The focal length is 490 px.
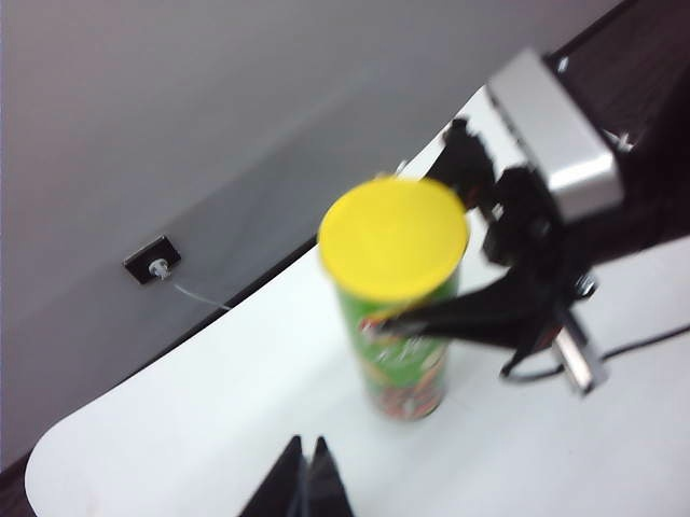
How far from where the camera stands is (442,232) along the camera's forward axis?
0.768 ft

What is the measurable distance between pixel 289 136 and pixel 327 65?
147 millimetres

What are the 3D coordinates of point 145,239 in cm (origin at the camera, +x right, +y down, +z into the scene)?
(-36.9, -3.6, 86.7)

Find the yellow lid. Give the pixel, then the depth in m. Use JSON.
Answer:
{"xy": [392, 236], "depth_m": 0.236}

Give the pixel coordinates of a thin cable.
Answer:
(195, 295)

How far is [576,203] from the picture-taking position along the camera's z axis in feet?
0.660

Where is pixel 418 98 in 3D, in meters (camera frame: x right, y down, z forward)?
(0.151, -0.376, 1.141)

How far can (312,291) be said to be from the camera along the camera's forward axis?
0.525m

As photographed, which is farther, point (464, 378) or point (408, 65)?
point (408, 65)

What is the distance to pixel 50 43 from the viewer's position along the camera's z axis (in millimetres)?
562

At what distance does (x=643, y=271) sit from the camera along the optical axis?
515 millimetres

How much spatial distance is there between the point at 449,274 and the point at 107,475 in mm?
399

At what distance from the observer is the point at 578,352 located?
23.5 cm

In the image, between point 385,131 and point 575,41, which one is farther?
point 575,41

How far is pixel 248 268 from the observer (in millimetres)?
1141

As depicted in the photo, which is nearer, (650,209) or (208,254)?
(650,209)

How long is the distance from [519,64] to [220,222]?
83.9 centimetres

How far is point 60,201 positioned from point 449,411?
0.612 meters

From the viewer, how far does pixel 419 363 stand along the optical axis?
0.977ft
